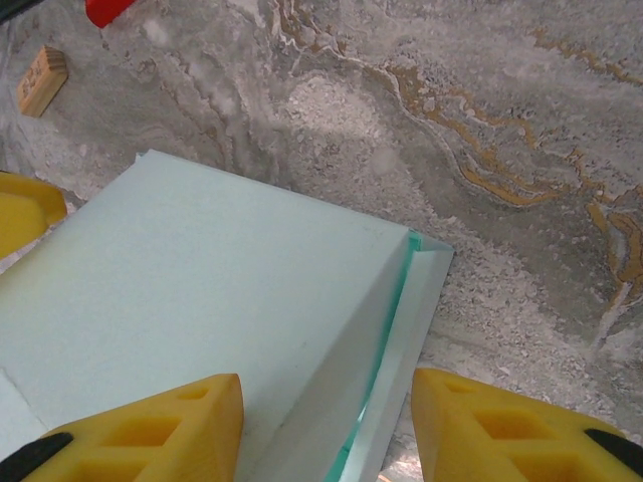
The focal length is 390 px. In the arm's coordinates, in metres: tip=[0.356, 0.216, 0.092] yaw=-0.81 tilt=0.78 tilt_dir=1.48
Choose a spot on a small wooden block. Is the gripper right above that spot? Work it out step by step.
Small wooden block: at (45, 75)
Going straight down, the gripper lands at: (399, 358)
Gap right in the image ~ -0.306 m
Gap up in the image ~ 0.203 m
Image right, in the arm's axes = (cos(yaw), sin(yaw)) = (cos(-0.81), sin(-0.81)) = (0.689, -0.724)
Image up, in the arm's axes = (-sin(yaw), cos(yaw)) = (0.724, 0.689)
Move = gap right * image right + gap up * image up = -0.306 * (0.689, -0.724) + 0.203 * (0.724, 0.689) = (-0.064, 0.361) m
Target = tip + move = (0.356, 0.216) + (-0.064, 0.361) = (0.292, 0.577) m
Distance to move = sqrt((-0.064)**2 + 0.361**2) = 0.367 m
Lined up (within 0.02 m)? 0.367 >= 0.02, so no
